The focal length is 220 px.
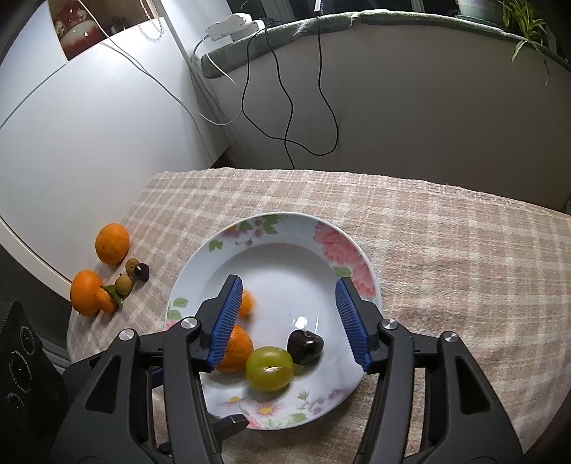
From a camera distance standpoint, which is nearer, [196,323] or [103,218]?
[196,323]

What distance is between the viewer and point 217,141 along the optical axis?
2.128 ft

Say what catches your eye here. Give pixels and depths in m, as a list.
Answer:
- flowered plate (360, 275): 0.144 m
- checked cloth (446, 232): 0.167 m
- dark cherry (305, 346): 0.128 m

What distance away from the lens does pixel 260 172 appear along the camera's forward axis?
0.310 m

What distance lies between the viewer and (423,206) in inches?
7.61

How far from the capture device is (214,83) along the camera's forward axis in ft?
1.636

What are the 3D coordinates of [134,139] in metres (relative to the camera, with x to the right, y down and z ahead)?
(-0.365, -0.204, 0.401)

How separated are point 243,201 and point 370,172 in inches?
16.23

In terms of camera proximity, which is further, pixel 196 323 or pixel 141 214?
pixel 141 214

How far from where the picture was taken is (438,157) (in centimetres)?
42.3

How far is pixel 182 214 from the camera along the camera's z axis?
0.307m

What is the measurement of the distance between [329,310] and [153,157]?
0.536 m

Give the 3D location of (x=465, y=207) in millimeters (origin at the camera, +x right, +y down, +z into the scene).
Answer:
(187, -19, 174)

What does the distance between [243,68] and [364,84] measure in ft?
0.934

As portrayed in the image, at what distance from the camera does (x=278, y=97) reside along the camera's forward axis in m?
0.464

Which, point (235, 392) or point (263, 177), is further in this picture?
point (263, 177)

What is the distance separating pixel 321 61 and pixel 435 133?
0.975 feet

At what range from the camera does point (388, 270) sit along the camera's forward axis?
6.61 inches
